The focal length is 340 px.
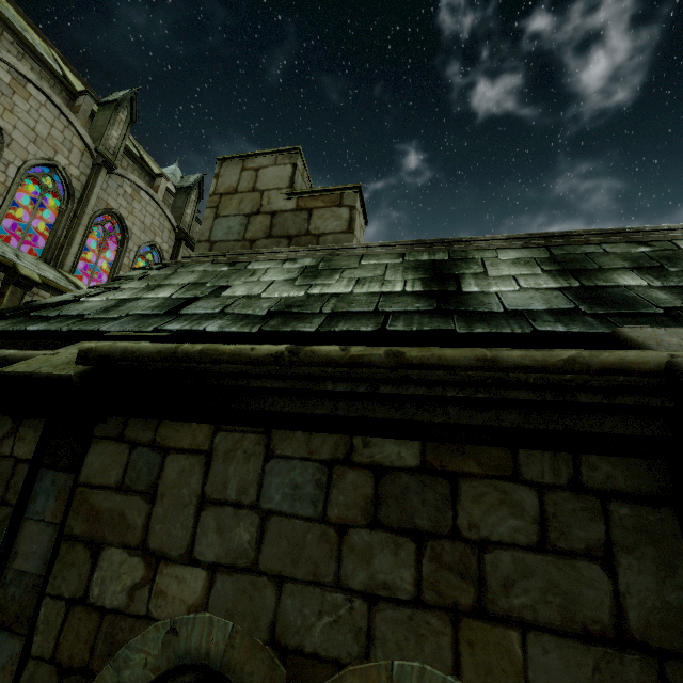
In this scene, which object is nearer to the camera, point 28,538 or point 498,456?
point 498,456

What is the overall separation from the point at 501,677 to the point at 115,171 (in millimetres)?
23039

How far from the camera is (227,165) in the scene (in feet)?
16.8

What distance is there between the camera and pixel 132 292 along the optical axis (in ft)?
11.9

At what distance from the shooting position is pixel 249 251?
4.35 m

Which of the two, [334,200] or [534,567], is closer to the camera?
[534,567]

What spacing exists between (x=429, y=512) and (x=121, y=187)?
22.5m

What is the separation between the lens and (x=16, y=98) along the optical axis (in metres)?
13.6

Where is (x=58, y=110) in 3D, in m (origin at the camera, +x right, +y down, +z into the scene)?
(-12.58, -10.26, 15.16)

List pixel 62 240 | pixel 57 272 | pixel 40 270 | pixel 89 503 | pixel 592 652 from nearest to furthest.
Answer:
pixel 592 652 < pixel 89 503 < pixel 40 270 < pixel 57 272 < pixel 62 240

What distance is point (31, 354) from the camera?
8.14 ft

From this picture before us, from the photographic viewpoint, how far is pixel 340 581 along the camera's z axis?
1.68m

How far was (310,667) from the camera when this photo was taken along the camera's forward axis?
1.59 m

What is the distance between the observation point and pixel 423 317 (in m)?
2.31

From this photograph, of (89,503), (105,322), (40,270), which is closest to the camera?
(89,503)

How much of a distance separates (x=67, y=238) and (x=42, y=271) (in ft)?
11.7

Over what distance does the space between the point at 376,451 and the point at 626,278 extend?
2308 millimetres

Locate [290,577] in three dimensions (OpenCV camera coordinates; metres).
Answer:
(-0.26, 1.20, 1.73)

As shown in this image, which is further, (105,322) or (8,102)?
(8,102)

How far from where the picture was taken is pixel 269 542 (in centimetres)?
180

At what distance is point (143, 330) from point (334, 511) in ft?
6.41

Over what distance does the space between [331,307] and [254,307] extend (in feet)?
2.20

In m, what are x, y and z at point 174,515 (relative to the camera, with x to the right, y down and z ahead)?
(-0.96, 1.01, 1.97)
